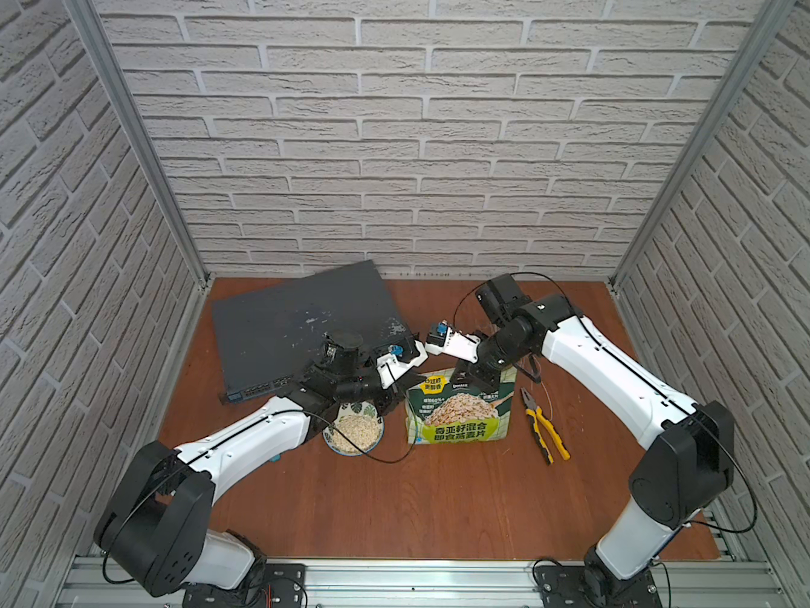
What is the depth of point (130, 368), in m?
0.938
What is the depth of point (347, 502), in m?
0.854
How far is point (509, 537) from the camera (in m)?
0.812
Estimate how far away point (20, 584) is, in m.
0.664
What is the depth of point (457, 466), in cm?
89.7
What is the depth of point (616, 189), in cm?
105.4
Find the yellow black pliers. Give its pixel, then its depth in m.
(535, 414), 0.954 m
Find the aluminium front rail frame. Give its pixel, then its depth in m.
(468, 594), 0.771 m
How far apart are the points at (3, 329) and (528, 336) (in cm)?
74.0
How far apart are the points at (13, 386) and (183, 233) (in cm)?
58.1
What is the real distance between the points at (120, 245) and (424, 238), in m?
0.706
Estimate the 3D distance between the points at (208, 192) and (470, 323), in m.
0.729
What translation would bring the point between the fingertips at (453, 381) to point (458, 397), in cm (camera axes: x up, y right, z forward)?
-3.5, 1.4, 2.5
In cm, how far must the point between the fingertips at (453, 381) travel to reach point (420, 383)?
6.5
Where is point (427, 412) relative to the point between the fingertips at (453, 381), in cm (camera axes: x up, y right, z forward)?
-6.2, -4.7, 1.5
